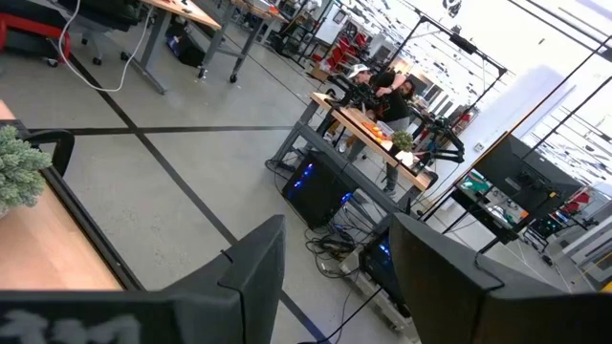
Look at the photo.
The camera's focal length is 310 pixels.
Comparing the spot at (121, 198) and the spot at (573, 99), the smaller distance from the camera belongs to the spot at (121, 198).
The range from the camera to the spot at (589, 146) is 361 centimetres.
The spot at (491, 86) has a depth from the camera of 378 centimetres.
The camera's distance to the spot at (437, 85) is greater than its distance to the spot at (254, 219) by 176 centimetres.
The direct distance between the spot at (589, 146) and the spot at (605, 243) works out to 137 centimetres.
